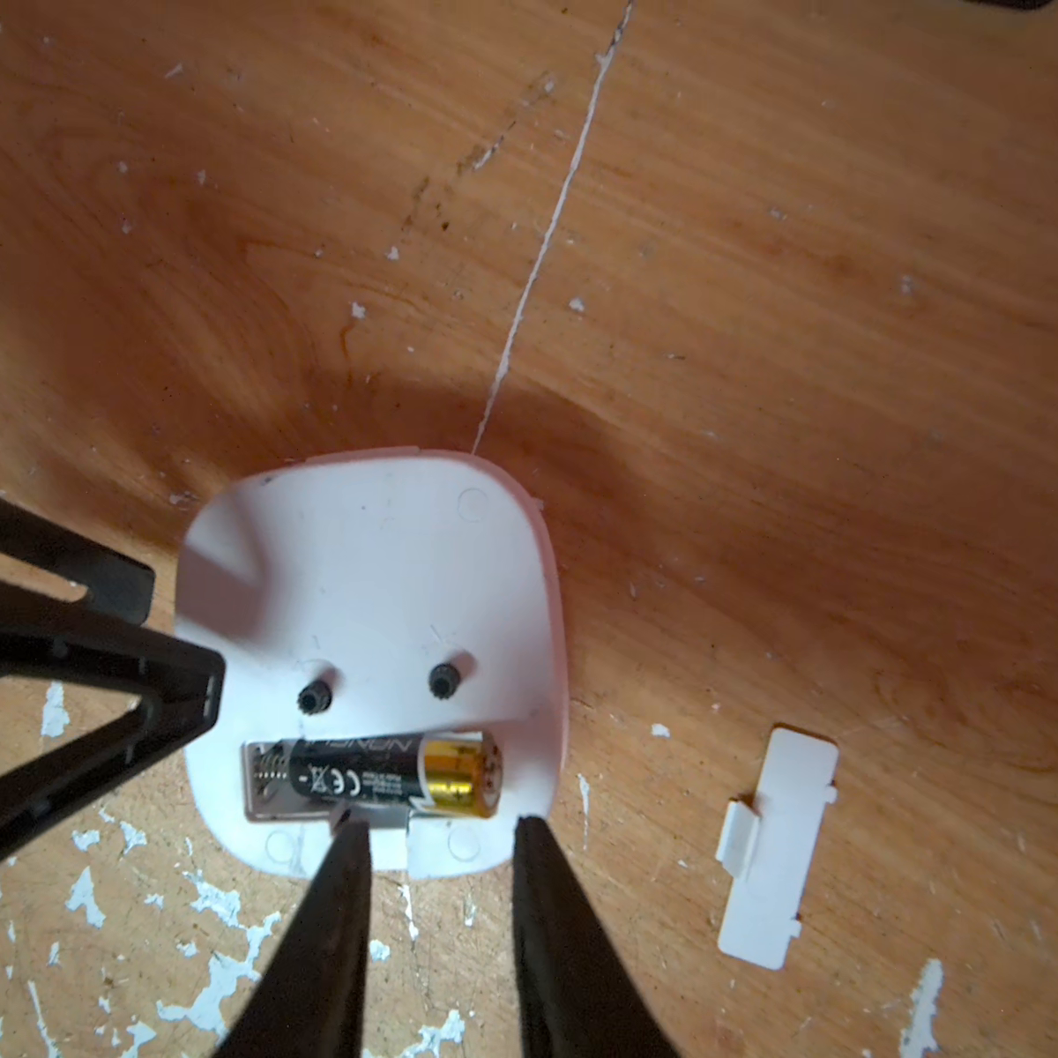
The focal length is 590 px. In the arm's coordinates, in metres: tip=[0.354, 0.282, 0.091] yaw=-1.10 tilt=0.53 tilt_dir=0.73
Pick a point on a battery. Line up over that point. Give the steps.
Battery: at (435, 773)
Going straight down, the gripper lands at: (465, 794)
Offset right in the image ≈ -0.006 m
Offset up in the image ≈ 0.003 m
Image right, in the arm's axes = (cos(yaw), sin(yaw)) = (cos(-1.10), sin(-1.10)) = (0.454, -0.891)
Image up, in the arm's axes = (-sin(yaw), cos(yaw)) = (0.891, 0.454)
Move = offset right × image right + offset up × image up = -0.006 × (0.454, -0.891) + 0.003 × (0.891, 0.454) = (0.000, 0.007) m
New position = tip + move = (0.354, 0.282) + (0.000, 0.007) = (0.354, 0.289) m
Distance to move = √(0.000² + 0.007²) = 0.007 m
Lined up before the move (within 0.02 m)? 0.007 < 0.02, so yes
